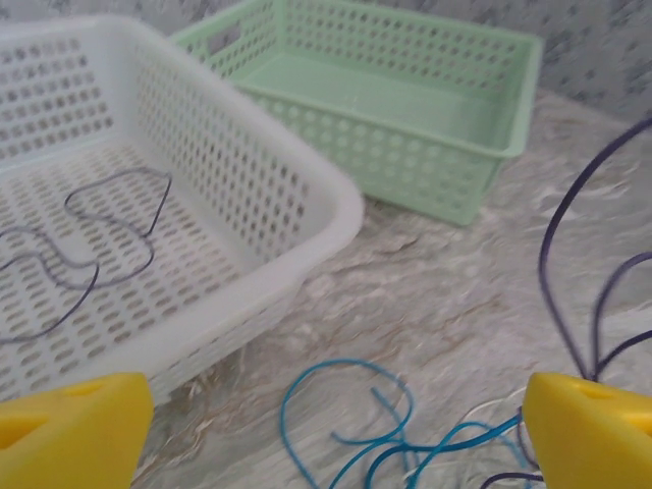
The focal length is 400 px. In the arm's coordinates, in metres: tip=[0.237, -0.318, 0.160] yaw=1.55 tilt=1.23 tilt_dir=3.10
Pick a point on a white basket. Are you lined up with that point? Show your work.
White basket: pixel (103, 99)
Where the gripper would land, going straight down: below the picture
Error right in the picture ≈ -0.215 m
Error up in the picture ≈ 0.320 m
Picture right, in the arm's axes = (cos(yaw), sin(yaw)) = (cos(1.55), sin(1.55)) = (0.021, 1.000)
Picture up, in the arm's axes = (-sin(yaw), cos(yaw)) = (-1.000, 0.021)
Move = error right * picture right + error up * picture up = -0.215 * (0.021, 1.000) + 0.320 * (-1.000, 0.021) = (-0.325, -0.208) m
Goal = tip + move = (0.237, -0.318) + (-0.325, -0.208) = (-0.088, -0.526) m
Distance to move = sqrt((-0.325)^2 + (-0.208)^2) = 0.386 m
Lined up (within 0.02 m)? 0.386 >= 0.02, so no
